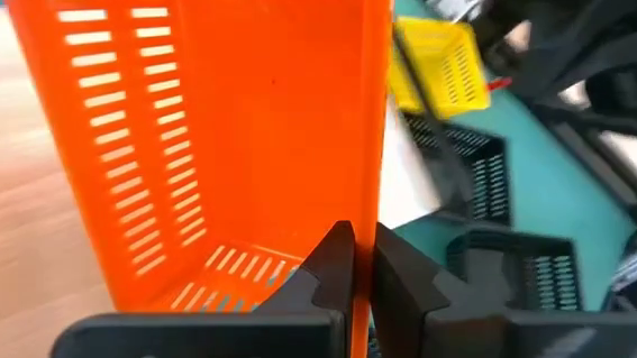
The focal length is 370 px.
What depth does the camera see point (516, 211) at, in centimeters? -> 46.4cm
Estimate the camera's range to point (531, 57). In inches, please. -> 8.9in
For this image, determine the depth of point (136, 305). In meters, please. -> 0.160m
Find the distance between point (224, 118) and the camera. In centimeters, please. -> 15.9cm
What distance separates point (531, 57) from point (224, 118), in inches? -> 7.7in
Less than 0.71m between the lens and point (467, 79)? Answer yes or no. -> Yes
